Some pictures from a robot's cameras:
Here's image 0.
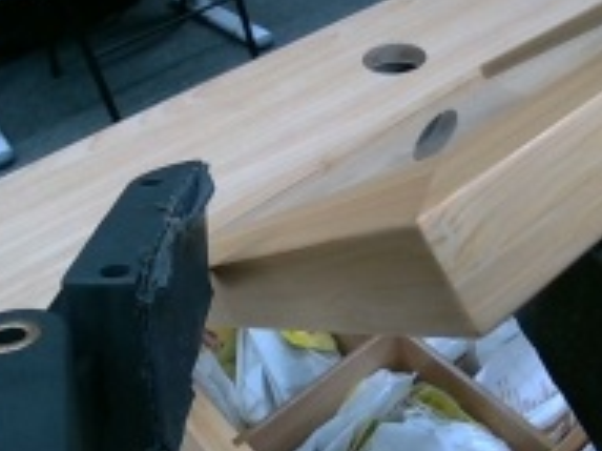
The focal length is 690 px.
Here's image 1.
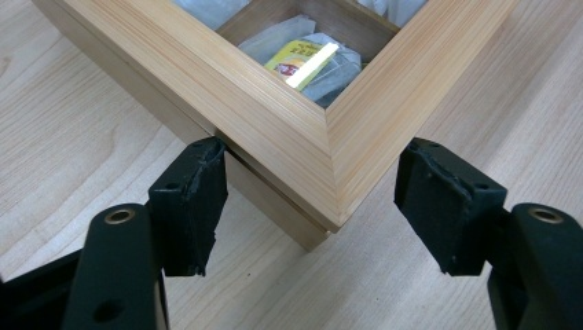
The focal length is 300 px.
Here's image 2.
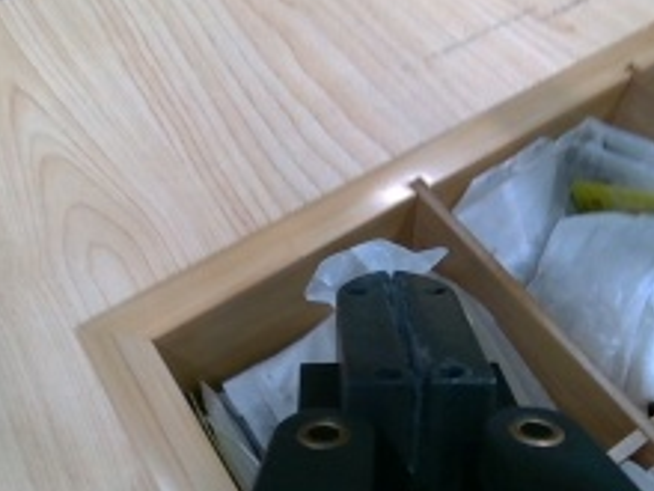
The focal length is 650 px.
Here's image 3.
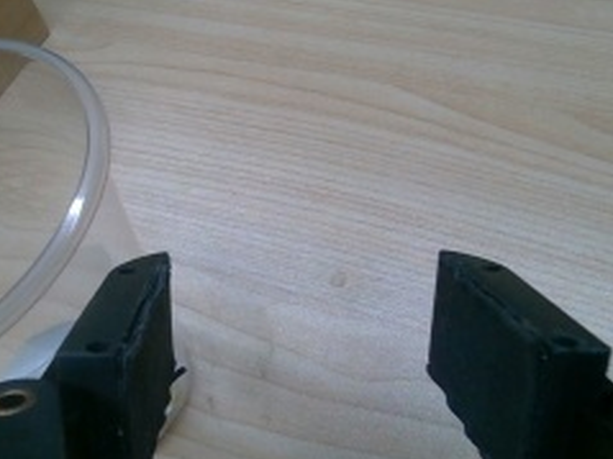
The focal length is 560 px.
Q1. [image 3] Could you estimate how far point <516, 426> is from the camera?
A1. approx. 3.0 inches

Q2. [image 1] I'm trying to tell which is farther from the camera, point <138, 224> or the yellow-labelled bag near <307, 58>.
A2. the yellow-labelled bag near <307, 58>

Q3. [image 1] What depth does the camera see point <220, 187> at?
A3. approx. 3.7 inches

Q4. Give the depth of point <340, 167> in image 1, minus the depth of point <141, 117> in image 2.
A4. -6.9 inches

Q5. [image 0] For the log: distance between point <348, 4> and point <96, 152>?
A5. approx. 74.0 inches

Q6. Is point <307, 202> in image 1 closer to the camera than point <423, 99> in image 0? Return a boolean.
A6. true

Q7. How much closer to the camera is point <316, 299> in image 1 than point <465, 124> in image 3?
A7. 2.1 inches

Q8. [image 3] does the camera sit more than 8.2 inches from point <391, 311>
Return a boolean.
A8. false

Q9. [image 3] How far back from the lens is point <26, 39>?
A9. approx. 9.6 inches

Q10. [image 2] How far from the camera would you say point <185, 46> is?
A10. approx. 11.6 inches

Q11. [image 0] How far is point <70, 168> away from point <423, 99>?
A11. approx. 9.9 inches

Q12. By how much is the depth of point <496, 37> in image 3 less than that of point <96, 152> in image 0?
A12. 10.2 inches

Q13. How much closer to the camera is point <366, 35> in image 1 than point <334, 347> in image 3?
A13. 1.3 inches

